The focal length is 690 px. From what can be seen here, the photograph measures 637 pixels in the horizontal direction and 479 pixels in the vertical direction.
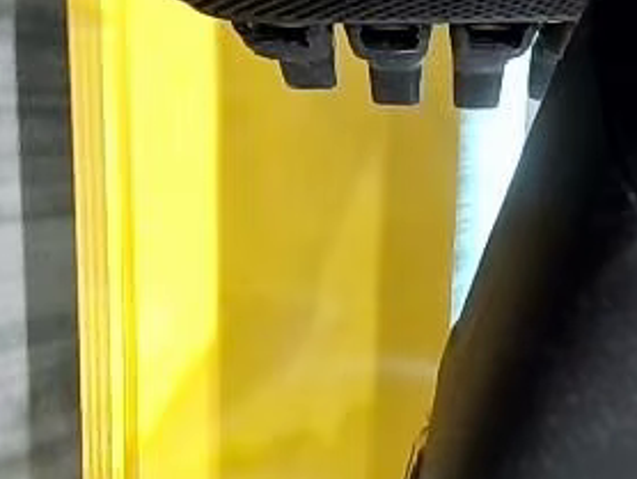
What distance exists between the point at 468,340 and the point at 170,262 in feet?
1.770

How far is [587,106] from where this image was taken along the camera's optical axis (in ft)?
0.210

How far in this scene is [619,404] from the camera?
0.226 feet

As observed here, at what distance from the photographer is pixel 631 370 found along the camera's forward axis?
67 millimetres

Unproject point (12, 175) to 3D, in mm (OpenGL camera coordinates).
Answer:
(-270, 62, -692)

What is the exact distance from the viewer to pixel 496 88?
169mm

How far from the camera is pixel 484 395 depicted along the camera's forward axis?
0.267 feet

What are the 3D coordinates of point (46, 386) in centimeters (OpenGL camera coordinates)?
(-25.5, -13.7, -76.7)

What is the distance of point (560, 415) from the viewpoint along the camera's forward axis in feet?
0.237

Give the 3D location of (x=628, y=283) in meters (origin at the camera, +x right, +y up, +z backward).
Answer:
(0.030, -0.004, -0.064)

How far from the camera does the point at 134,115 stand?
545mm

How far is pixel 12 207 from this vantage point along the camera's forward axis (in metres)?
0.700

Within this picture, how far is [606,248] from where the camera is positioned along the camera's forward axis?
6.4 centimetres
